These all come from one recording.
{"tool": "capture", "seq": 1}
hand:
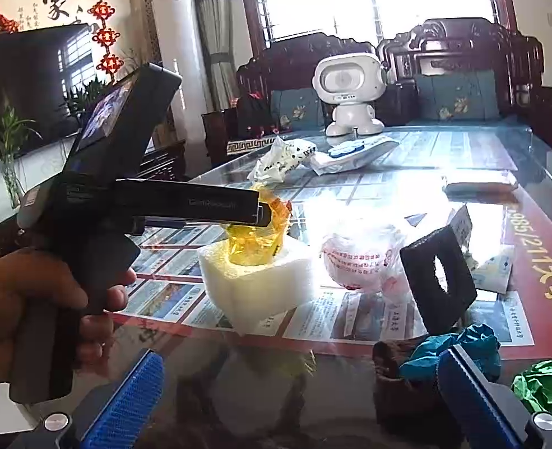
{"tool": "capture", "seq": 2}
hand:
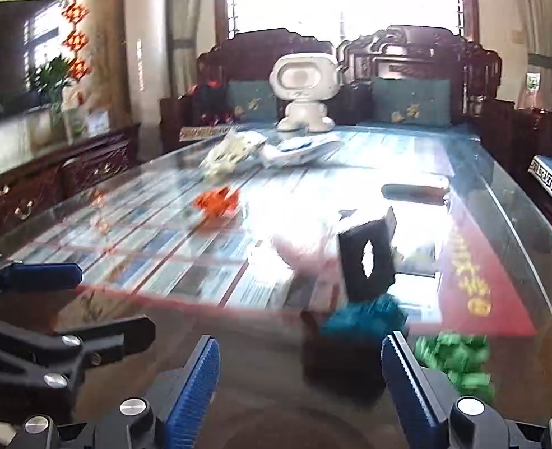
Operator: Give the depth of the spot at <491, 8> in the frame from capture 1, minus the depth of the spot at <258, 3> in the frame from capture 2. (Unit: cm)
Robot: -69.3 centimeters.
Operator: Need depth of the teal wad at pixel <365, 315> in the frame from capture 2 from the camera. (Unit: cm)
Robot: Approximately 22.7 centimeters.
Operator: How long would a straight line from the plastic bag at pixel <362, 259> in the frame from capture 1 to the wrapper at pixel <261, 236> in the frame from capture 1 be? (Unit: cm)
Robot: Approximately 8.9 centimeters.
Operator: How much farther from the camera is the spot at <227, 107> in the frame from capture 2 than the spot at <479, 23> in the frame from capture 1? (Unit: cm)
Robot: 78.2 centimeters.
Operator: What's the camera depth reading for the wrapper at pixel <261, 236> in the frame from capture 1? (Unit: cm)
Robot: Approximately 28.8 centimeters.
